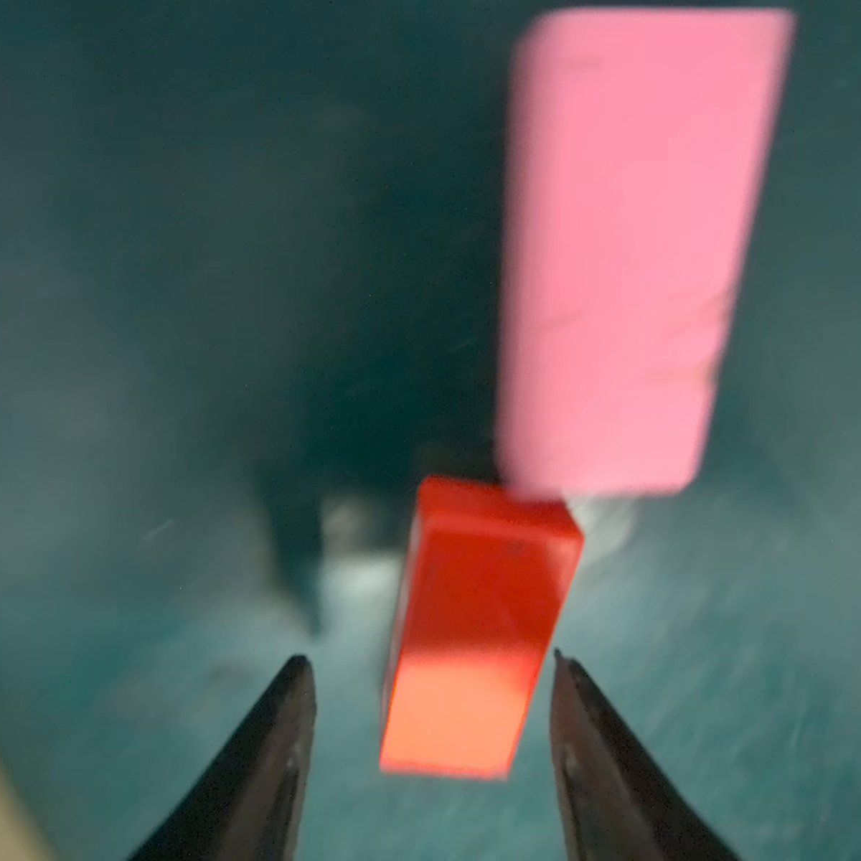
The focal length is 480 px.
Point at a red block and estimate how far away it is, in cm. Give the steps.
Pixel: (493, 548)
Opposite edges: (396, 620), (547, 649)
Size in pixels = √((547 - 396)² + (649 - 620)²) = 154 px
Actual size ≈ 2.6 cm
Depth = focal length · actual size / size in pixels = 480 · 2.6 / 154 = 8.1 cm
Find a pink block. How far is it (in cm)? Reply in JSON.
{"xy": [641, 91], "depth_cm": 5.7}
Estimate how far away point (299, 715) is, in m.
0.08
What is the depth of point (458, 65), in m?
0.07
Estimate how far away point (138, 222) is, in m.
0.07
